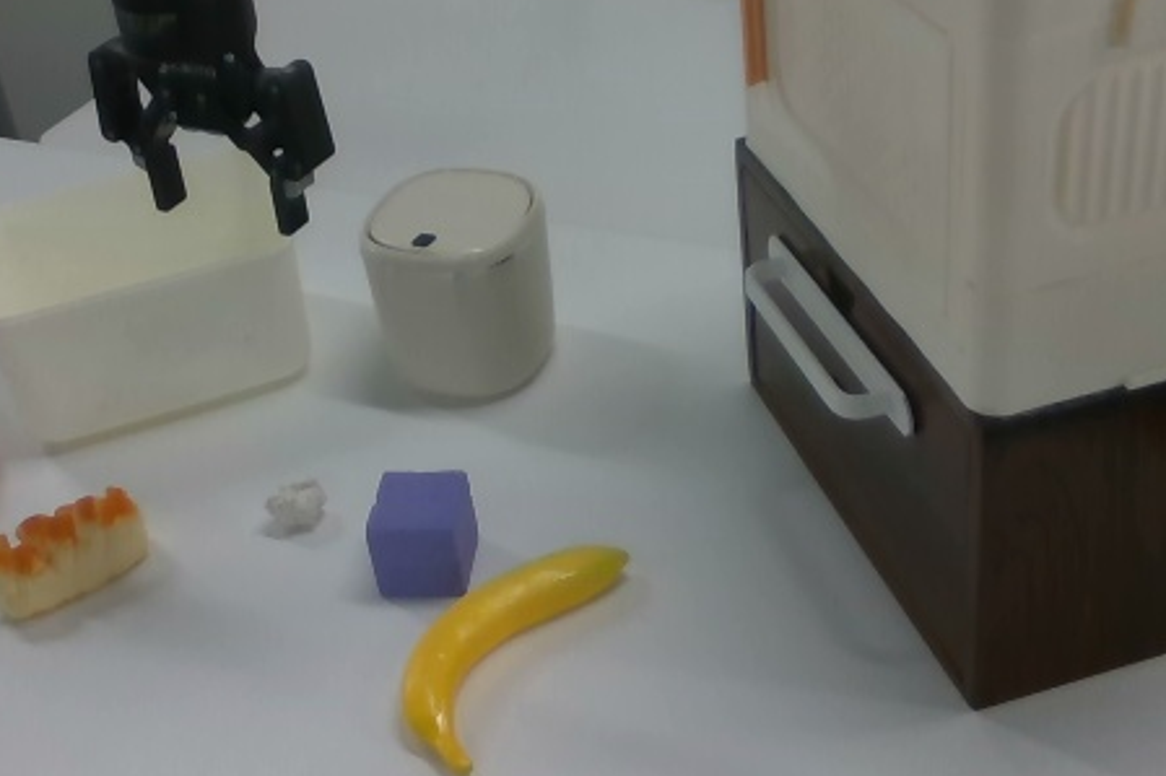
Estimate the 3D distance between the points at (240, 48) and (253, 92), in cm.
2.5
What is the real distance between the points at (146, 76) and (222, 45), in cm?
6.9
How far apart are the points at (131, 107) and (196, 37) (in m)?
0.121
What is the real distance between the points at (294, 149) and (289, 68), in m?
0.044
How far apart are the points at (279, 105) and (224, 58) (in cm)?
4.1
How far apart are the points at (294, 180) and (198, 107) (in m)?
0.067
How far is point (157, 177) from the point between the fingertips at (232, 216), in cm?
5.1
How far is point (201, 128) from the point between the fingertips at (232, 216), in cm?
6.5
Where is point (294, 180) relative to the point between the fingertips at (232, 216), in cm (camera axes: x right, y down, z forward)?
4.4, -1.8, -4.7
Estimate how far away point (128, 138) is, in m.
0.939
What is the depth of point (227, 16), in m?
0.849
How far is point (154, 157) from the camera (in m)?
0.937
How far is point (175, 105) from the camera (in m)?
0.899
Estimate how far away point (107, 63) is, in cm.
90.7
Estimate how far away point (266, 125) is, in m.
0.889
